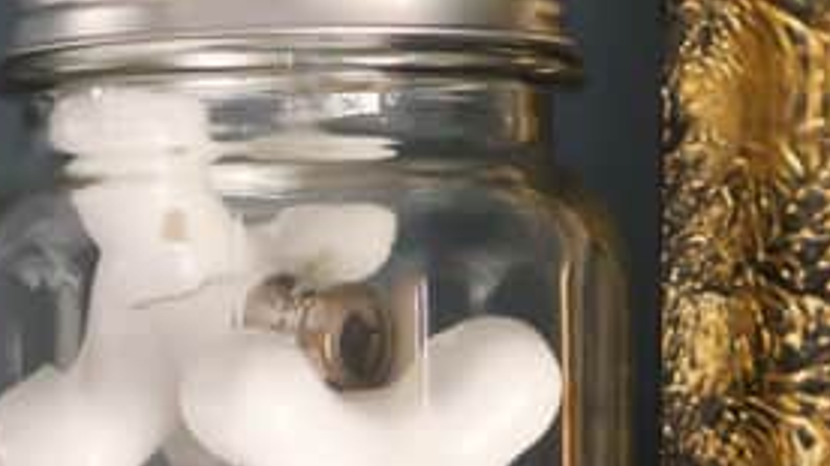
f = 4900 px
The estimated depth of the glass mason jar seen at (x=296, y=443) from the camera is 74.2 centimetres.
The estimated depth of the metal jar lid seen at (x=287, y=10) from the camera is 76.1 centimetres.
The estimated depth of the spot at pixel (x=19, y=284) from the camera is 78.1 centimetres.
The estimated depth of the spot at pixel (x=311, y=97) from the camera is 77.1 centimetres.
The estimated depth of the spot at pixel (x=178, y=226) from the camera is 76.1 centimetres.
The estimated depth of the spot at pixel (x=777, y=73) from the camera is 80.2 centimetres.
